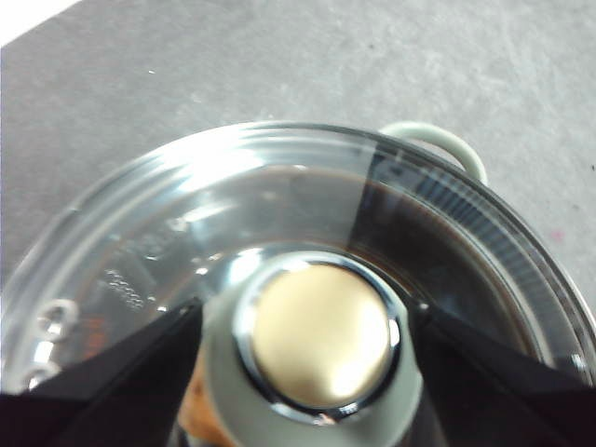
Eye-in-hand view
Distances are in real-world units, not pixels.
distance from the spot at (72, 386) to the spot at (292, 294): 61 millimetres
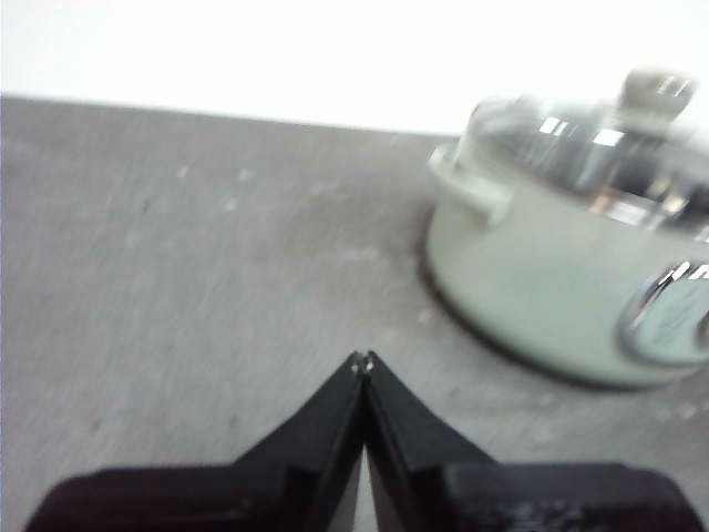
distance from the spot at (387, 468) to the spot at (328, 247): 378 millimetres
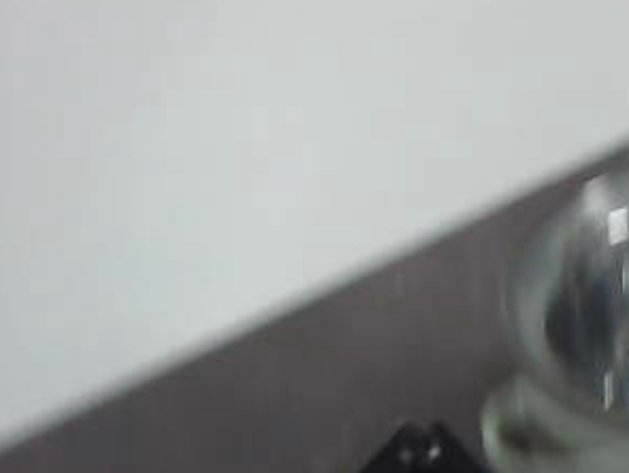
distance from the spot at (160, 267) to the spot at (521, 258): 358 millimetres
